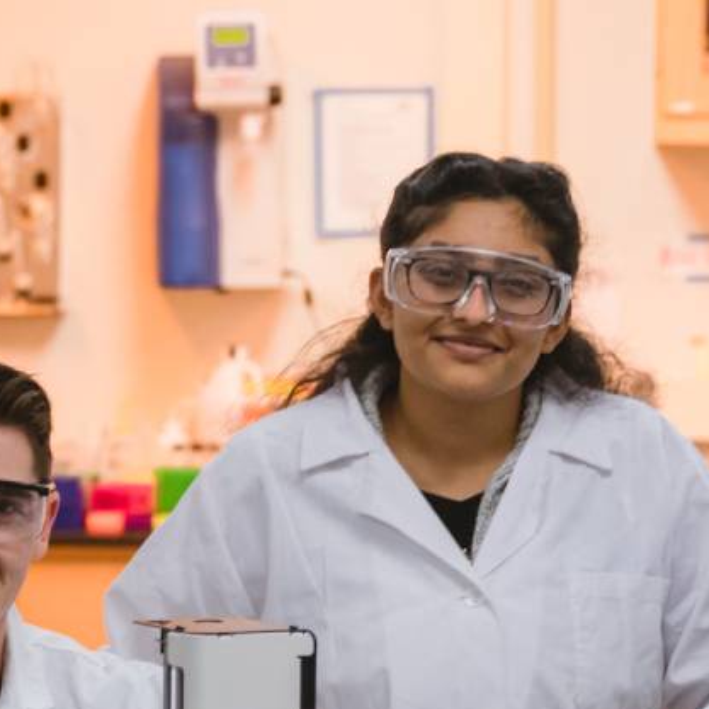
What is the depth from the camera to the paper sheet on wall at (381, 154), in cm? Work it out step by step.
Edges: (368, 87), (368, 236)
True span across the line of sight ~ 35.2 cm
Span in the image = 236 - 87 = 149 px
Focal length ~ 2110 px
Distance = focal length * true span / span in the image = 2110 * 35.2 / 149 = 498.5 cm
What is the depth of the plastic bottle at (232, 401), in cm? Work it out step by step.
Edges: (259, 363), (201, 441)
True span across the line of sight ~ 22.0 cm
Span in the image = sqrt((259 - 201)**2 + (441 - 363)**2) = 97 px
Distance = focal length * true span / span in the image = 2110 * 22.0 / 97 = 478.6 cm
